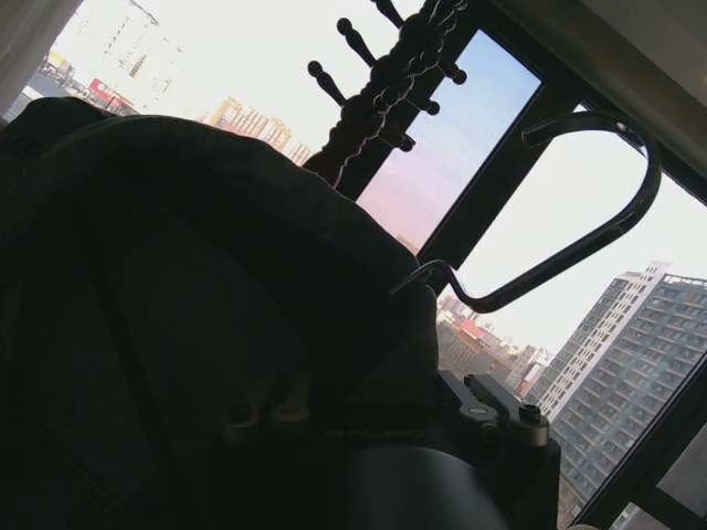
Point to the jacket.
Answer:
(188, 320)

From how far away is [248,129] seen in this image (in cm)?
133.3
